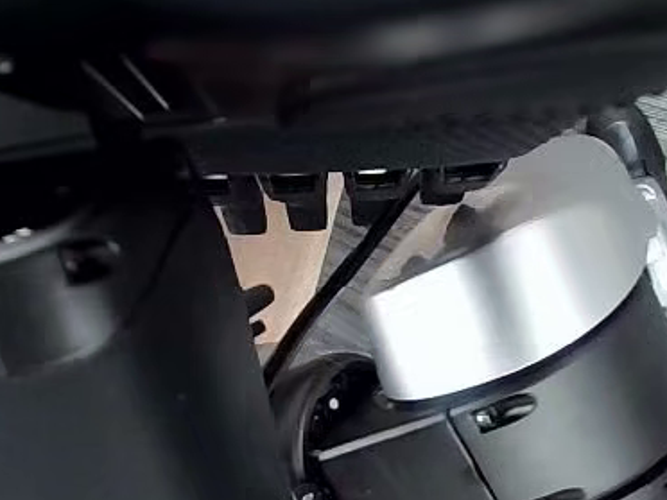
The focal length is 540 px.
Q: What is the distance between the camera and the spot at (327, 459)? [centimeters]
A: Its depth is about 16.3 centimeters.
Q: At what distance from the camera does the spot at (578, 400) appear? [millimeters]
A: 135 millimeters or so.
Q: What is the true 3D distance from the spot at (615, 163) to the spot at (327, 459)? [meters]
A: 0.120 meters or so.
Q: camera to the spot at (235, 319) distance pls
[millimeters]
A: Roughly 61 millimeters from the viewpoint.
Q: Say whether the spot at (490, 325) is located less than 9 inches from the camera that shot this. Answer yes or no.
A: yes
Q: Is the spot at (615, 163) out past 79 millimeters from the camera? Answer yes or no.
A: yes
